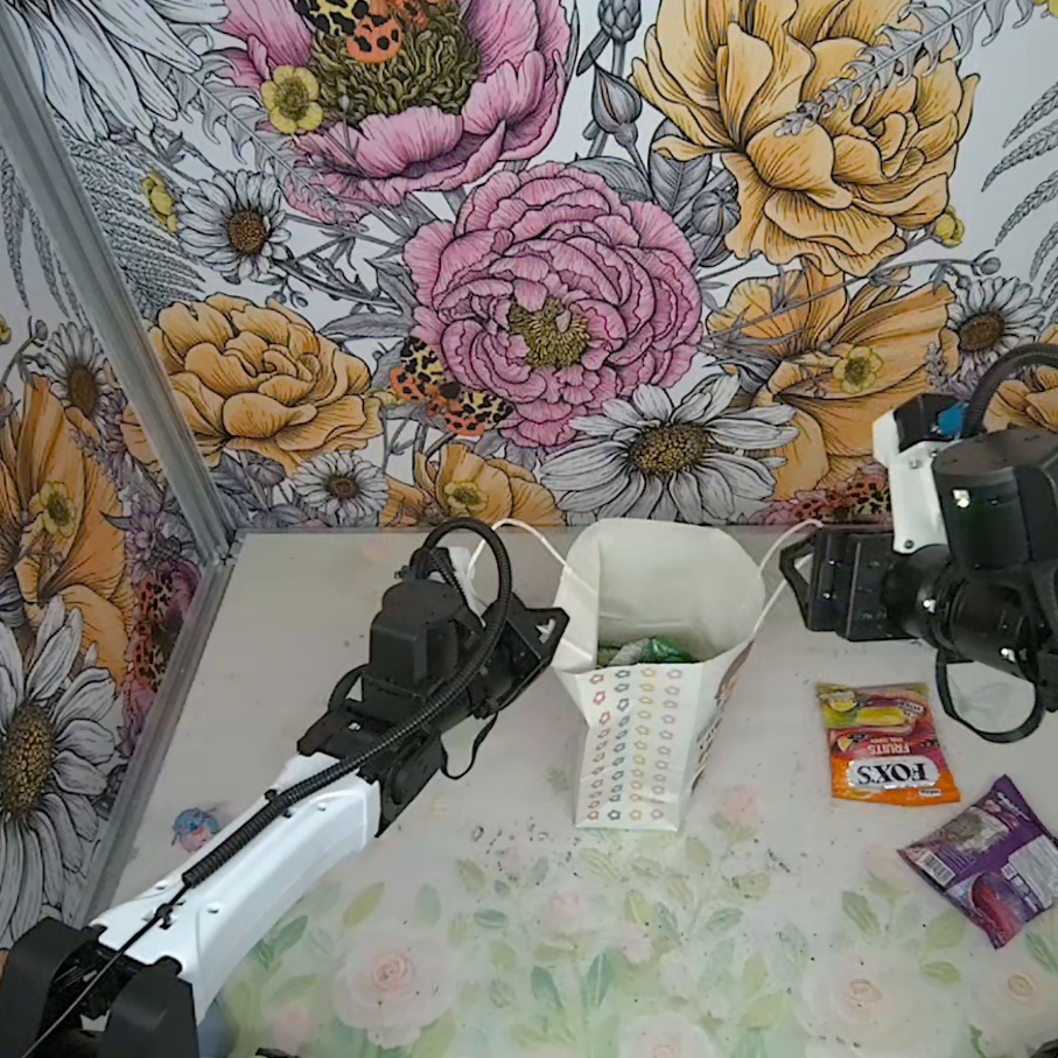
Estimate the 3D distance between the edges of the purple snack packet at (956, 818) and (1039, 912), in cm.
11.5
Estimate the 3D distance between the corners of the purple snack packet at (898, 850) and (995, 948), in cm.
12.5
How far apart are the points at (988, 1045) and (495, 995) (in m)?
0.461
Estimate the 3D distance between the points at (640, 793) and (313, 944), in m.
0.357
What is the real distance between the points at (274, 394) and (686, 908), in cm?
78.6
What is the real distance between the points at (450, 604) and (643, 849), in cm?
42.7
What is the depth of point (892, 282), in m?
0.994
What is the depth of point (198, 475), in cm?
117.4
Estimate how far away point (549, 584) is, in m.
0.822
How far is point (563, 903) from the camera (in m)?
0.904
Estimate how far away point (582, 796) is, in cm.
90.0
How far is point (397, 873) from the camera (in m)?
0.928
